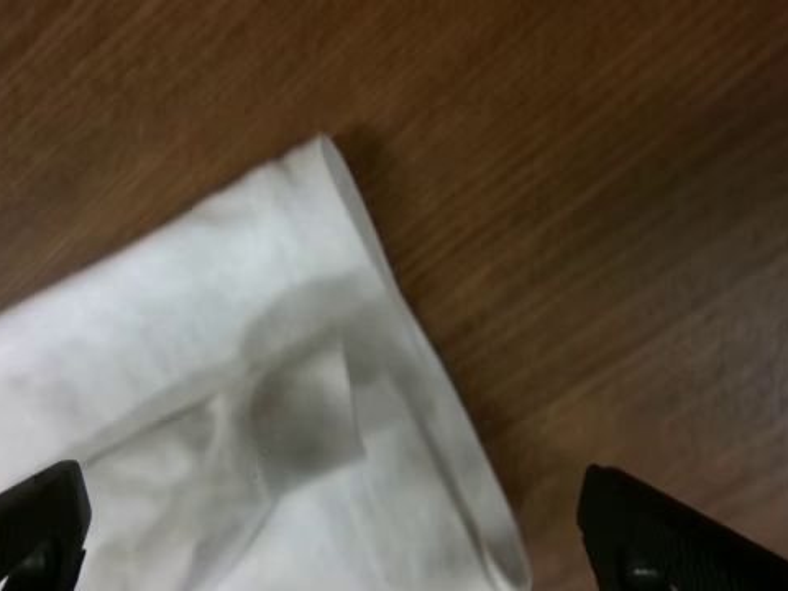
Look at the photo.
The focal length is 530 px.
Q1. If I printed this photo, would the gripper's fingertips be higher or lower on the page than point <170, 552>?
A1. Higher.

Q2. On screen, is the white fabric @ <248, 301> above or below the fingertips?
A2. Above.

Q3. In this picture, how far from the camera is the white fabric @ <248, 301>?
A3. 154 millimetres.

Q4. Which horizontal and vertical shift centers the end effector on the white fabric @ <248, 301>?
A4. 28 millimetres left / 5 millimetres up.

